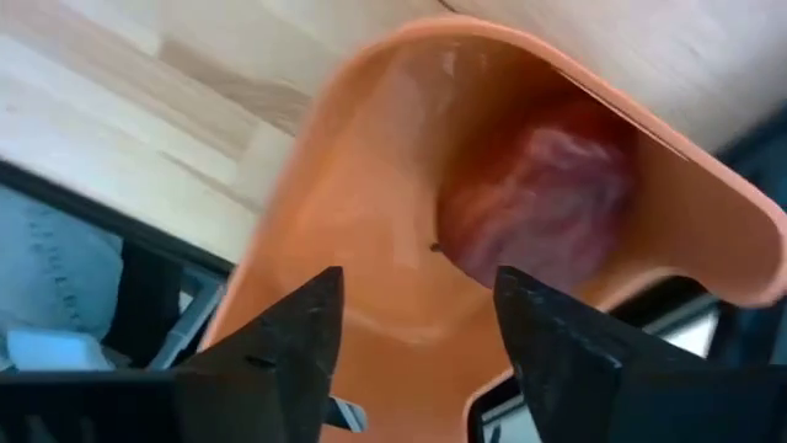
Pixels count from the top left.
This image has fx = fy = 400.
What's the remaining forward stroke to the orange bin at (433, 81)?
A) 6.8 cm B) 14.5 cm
A)
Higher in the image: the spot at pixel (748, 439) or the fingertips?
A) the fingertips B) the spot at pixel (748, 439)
A)
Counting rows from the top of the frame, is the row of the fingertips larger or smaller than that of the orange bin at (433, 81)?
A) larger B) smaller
A)
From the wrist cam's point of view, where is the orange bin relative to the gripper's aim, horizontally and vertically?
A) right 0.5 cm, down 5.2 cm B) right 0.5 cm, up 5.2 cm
B)
